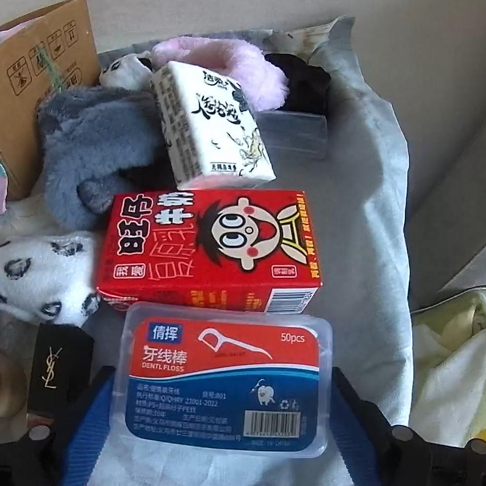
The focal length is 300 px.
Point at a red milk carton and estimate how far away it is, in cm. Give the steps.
Location: (208, 246)
Opposite edges: (101, 244), (317, 252)
Apparent size = √((317 - 101)² + (252 - 244)²) = 216 px
True size ≈ 8.9 cm
Distance = focal length · true size / apparent size = 300 · 8.9 / 216 = 12.4 cm
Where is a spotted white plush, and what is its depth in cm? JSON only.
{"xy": [37, 276], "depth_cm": 11.4}
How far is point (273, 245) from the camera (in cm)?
11.8
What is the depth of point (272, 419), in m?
0.093
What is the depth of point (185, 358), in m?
0.101
